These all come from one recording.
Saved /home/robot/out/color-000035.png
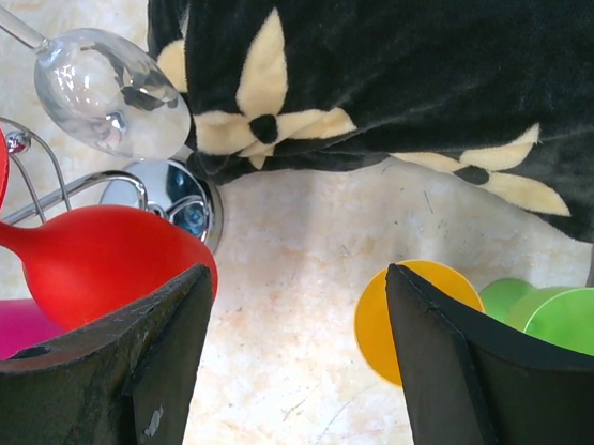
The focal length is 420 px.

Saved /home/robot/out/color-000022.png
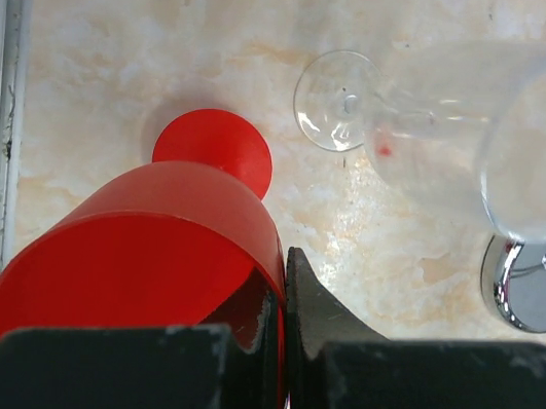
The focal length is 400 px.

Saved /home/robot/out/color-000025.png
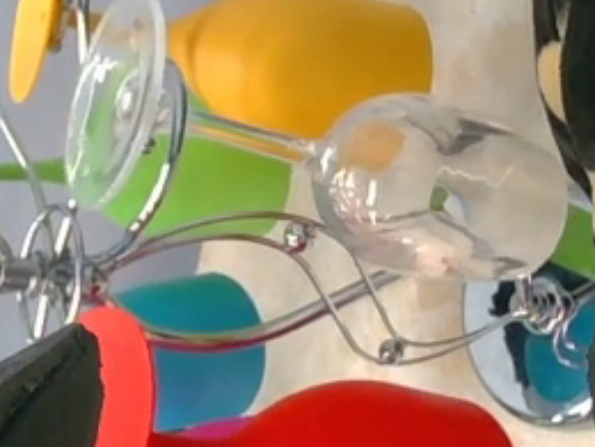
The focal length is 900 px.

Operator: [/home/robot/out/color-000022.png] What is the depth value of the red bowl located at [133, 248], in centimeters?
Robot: ~14.4cm
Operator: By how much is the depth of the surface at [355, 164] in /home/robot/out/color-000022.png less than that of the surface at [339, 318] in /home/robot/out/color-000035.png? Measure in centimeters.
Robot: 13.9cm
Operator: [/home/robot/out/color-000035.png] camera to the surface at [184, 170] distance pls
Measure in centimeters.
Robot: ~46.2cm
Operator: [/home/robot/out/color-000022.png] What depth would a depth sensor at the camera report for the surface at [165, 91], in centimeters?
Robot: ~25.6cm
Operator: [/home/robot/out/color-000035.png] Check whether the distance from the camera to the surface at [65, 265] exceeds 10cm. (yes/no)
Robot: Yes
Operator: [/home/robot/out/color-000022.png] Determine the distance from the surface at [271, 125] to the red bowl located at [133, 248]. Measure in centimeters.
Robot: ~15.7cm
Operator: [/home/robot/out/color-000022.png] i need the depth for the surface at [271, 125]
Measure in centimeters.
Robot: ~27.6cm
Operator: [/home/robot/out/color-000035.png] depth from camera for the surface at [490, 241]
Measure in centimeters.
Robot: ~41.4cm
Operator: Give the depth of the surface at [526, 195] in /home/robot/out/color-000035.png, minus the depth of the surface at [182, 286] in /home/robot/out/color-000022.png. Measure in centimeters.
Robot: 20.2cm
